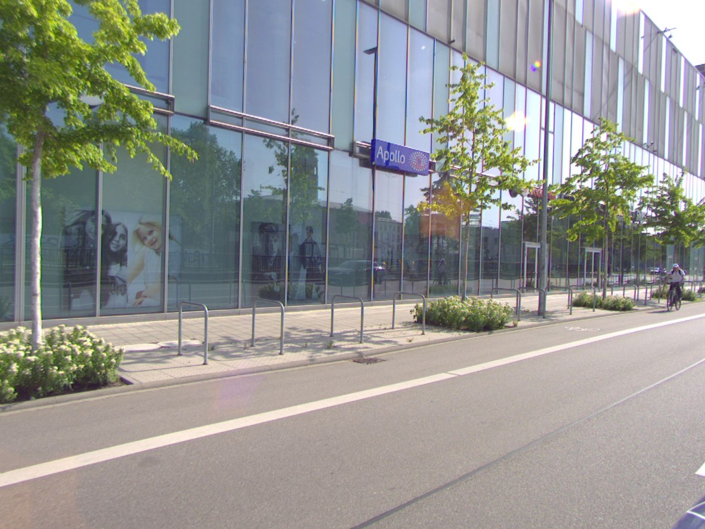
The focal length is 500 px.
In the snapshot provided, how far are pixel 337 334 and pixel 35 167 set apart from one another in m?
6.33

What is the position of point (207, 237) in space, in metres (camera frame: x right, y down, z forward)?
(-3.89, -0.69, 13.02)

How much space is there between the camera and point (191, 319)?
11.1 m

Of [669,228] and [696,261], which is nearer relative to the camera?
[669,228]

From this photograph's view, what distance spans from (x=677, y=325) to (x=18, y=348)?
1499 centimetres

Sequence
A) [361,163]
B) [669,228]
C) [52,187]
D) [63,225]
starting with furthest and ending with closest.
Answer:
[669,228] > [361,163] > [52,187] > [63,225]

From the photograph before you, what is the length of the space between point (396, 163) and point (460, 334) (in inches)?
268

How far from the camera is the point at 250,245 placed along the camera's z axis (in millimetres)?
38065

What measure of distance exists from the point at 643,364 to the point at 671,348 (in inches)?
82.8

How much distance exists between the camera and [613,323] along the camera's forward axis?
1420 cm

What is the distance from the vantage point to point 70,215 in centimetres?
969

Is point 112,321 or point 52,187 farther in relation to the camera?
point 52,187

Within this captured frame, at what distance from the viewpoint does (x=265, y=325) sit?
10988 mm

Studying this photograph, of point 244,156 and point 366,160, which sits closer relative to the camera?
point 244,156

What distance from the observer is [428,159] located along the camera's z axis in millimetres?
17320

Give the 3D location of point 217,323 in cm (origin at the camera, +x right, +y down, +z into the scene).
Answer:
(-299, 124, 1081)

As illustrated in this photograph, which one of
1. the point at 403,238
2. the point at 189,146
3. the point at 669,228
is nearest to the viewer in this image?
the point at 189,146

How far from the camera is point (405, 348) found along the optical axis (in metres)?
9.54

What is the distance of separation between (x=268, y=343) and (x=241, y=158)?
5.15 meters

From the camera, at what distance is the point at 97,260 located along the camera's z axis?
10860 mm

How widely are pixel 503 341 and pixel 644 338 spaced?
3288 millimetres

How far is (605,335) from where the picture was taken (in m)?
11.7

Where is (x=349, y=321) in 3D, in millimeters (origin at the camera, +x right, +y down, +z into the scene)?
(-95, 1332, 12278)
